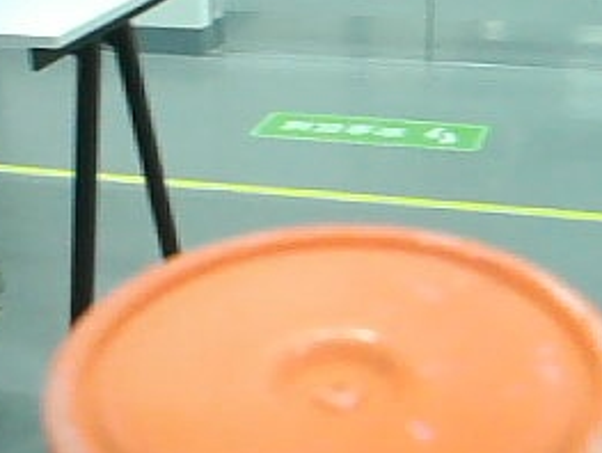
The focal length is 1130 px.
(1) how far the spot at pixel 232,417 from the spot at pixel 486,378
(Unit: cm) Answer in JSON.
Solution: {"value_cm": 1.9}
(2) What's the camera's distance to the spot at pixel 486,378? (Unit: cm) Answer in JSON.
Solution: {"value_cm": 8.5}
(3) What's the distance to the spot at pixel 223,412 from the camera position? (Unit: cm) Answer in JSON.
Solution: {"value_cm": 8.3}
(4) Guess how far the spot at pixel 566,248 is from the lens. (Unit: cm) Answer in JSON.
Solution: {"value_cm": 276.8}
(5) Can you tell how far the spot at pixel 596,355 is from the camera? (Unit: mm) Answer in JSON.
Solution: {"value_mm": 88}
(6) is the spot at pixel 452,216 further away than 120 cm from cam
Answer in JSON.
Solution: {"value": true}
